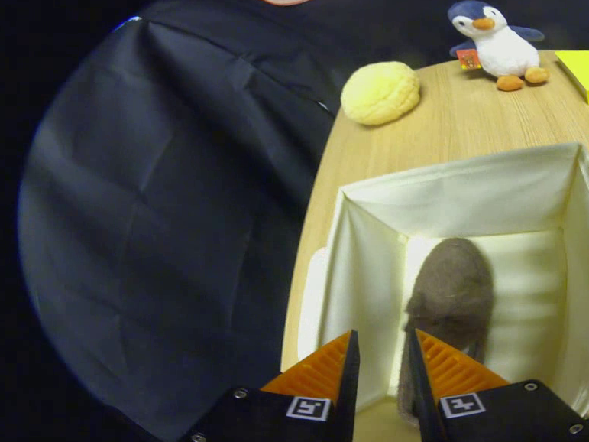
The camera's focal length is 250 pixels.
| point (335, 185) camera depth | 50 cm |
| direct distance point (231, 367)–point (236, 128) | 87 cm |
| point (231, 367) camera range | 67 cm |
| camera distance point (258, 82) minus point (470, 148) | 45 cm |
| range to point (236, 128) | 78 cm |
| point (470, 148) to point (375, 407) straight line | 43 cm |
